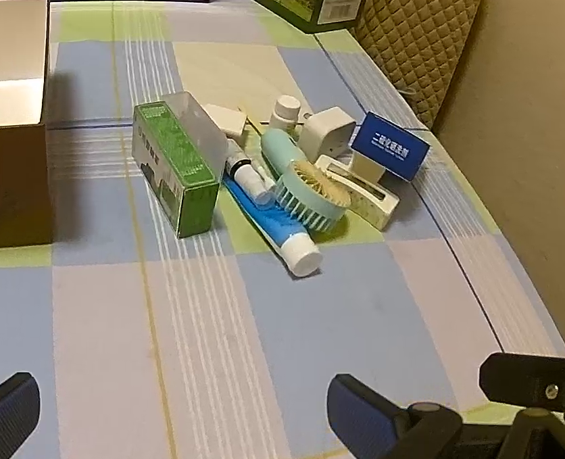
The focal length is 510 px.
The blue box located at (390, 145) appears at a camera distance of four hundred forty-five millimetres.
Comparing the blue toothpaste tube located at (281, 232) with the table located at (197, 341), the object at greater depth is the blue toothpaste tube.
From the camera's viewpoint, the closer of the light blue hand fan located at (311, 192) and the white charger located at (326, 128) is the light blue hand fan.
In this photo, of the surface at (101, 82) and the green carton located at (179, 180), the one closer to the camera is the green carton located at (179, 180).
